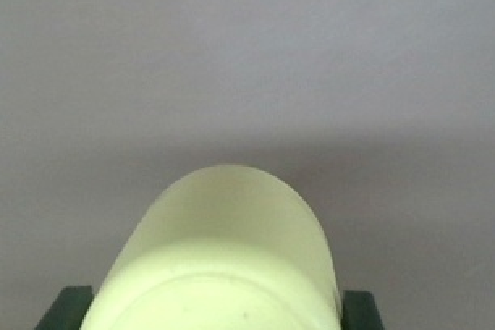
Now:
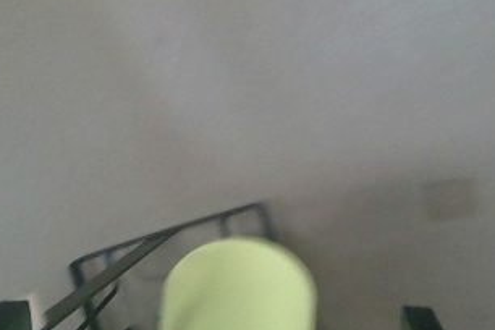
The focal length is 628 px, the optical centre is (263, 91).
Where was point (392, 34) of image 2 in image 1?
[68, 154]
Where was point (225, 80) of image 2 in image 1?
out of view
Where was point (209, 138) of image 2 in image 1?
out of view
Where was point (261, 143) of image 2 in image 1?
out of view
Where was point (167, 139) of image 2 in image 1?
out of view
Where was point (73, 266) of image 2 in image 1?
out of view
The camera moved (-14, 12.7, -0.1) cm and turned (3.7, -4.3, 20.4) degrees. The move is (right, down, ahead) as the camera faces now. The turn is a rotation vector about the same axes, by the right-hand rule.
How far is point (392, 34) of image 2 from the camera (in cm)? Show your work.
In image 1: (68, 154)
Lens distortion: small
Corrected for the turn = (68, 154) rotated by (-3.7, 4.3, -20.4) degrees = (156, 249)
Disparity in x = 156 - 392 = -236 px
Pixels from centre = 156 - 263 = -107 px
Depth = (focal length * move right - pixels from centre * move ahead) / disparity = (628 * (-14) - (-107) * (-0.1)) / (-236) = (-8792 - 10.7) / (-236) = -8802.7 / (-236) = 37.3 cm
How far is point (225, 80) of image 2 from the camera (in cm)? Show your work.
In image 1: out of view, so can't triangulate
Depth by eye ≈ 38.7 cm
